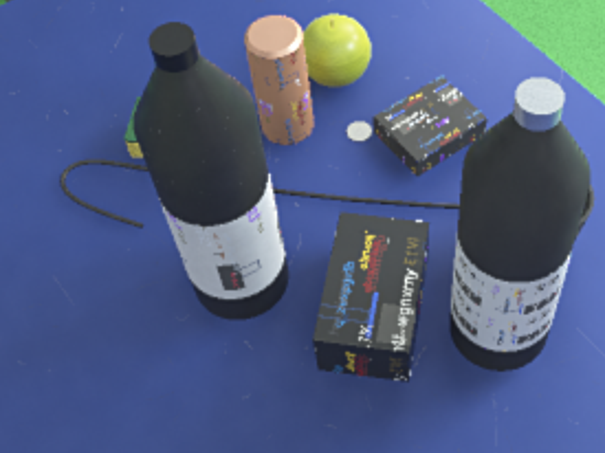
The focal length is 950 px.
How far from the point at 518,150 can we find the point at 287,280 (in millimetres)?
330

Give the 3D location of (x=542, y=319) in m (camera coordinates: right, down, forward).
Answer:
(0.192, 0.075, 0.750)

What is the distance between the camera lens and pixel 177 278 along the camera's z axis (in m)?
0.897

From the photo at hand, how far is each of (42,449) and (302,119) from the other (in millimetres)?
384

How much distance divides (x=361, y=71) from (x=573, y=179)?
1.321ft

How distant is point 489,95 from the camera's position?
3.228ft

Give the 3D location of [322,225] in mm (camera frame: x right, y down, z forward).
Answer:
(19, -1, 915)

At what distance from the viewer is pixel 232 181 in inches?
27.60

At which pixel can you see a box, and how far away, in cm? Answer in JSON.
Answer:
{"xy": [372, 297], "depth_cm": 79.8}

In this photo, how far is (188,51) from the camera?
0.627 metres

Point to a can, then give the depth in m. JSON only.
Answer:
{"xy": [280, 78], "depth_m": 0.883}

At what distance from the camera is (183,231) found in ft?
2.484

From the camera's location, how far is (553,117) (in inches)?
22.69

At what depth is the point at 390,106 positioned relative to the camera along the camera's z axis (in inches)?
37.51

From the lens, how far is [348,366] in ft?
2.666

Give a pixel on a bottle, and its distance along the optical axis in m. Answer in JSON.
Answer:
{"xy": [212, 177], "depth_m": 0.687}
